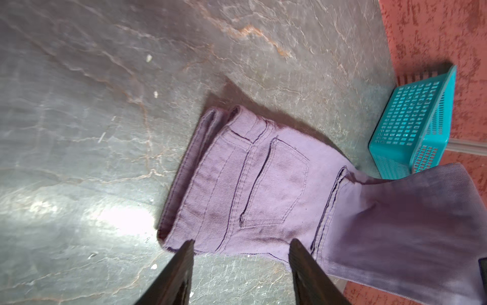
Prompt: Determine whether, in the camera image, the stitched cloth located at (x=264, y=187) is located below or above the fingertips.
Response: Above.

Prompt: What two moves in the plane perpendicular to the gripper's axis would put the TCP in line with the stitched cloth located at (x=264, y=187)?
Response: 3.4cm right / 7.2cm down.

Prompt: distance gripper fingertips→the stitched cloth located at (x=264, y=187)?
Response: 16.1cm.

